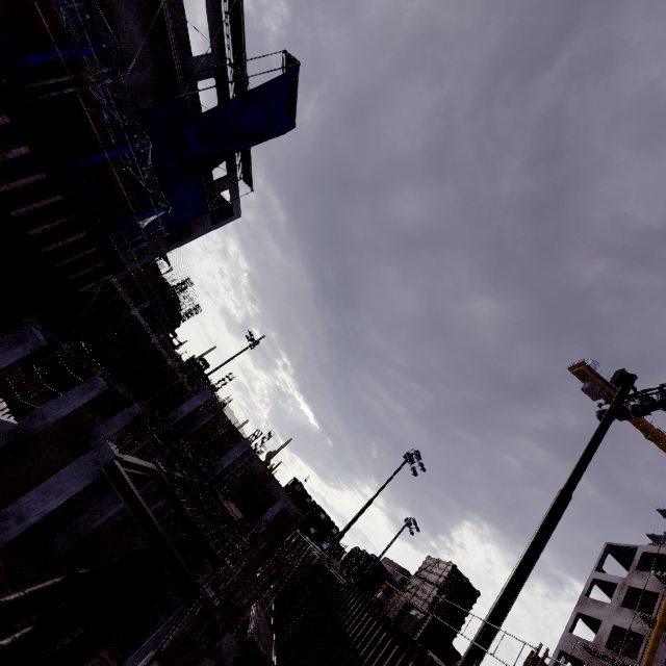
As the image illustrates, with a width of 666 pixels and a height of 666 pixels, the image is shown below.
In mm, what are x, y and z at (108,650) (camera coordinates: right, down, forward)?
(-8444, 11971, 12539)

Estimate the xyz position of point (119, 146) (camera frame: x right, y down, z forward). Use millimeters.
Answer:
(-4671, -4080, 7273)

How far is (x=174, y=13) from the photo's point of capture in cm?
1950

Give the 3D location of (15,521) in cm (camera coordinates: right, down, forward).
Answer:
(-837, 497, 877)

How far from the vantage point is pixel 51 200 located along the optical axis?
6.41m

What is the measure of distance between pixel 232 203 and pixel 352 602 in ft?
91.3

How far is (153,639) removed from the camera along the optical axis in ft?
26.9

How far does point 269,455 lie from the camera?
2527 inches

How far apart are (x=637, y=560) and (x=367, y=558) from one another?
34.6 metres

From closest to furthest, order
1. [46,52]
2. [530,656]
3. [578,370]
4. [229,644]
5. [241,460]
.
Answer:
[46,52] < [530,656] < [229,644] < [241,460] < [578,370]

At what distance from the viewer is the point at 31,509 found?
8945mm

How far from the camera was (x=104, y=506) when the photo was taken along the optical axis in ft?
43.7

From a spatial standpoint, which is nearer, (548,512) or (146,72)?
(548,512)

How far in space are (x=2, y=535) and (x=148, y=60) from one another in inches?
819

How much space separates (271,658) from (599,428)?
15.3 metres

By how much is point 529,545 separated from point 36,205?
13894mm

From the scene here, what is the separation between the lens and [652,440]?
167 feet

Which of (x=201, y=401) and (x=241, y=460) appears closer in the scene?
(x=201, y=401)

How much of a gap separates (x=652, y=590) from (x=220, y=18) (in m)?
54.3

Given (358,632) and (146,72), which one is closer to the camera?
(358,632)

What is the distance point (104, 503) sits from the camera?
13367 millimetres

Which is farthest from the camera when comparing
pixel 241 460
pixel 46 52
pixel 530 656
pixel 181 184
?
pixel 241 460

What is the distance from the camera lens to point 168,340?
3116 centimetres
